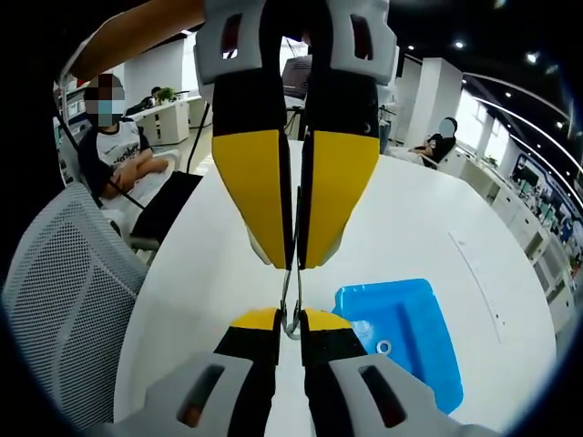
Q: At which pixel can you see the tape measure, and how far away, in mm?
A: I don't see the tape measure anywhere in the frame.
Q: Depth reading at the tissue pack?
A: There isn't a tissue pack in this view.
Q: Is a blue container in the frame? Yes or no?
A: Yes
